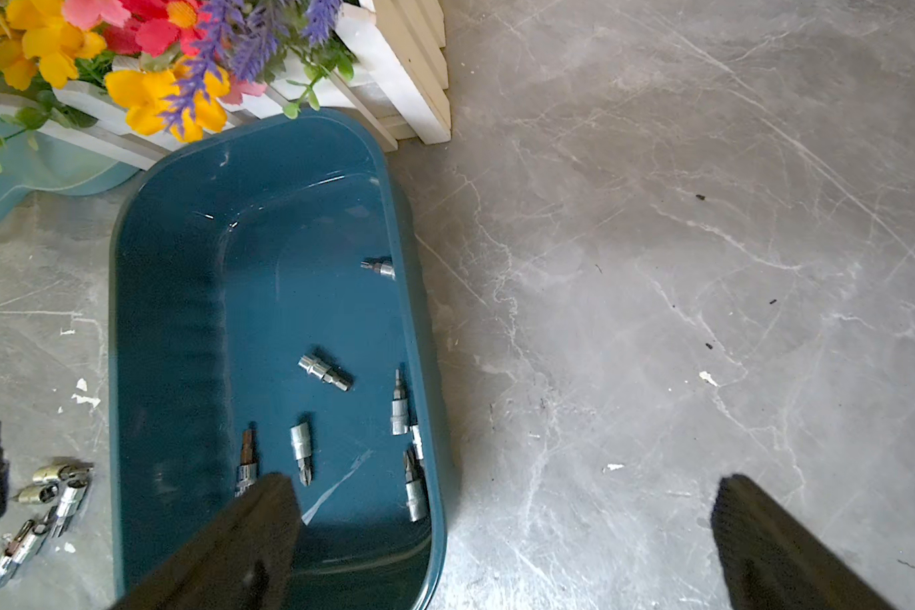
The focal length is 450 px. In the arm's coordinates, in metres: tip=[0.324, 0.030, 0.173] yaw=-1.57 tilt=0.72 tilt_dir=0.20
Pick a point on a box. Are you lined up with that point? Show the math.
Box: at (258, 269)
Going straight down, the gripper lands at: (551, 409)
Gap right in the picture ≈ -0.193 m
Gap up in the picture ≈ 0.080 m
Picture right, in the arm's axes = (cos(yaw), sin(yaw)) = (cos(-1.57), sin(-1.57)) = (0.001, -1.000)
Picture up, in the arm's axes = (-sin(yaw), cos(yaw)) = (1.000, 0.001)
Move = gap right * picture right + gap up * picture up = -0.193 * (0.001, -1.000) + 0.080 * (1.000, 0.001) = (0.080, 0.193) m
New position = tip + move = (0.324, 0.030) + (0.080, 0.193) = (0.404, 0.223) m
Length of the move = sqrt(0.080^2 + 0.193^2) = 0.209 m
Lined up (within 0.02 m)? 0.209 >= 0.02, so no
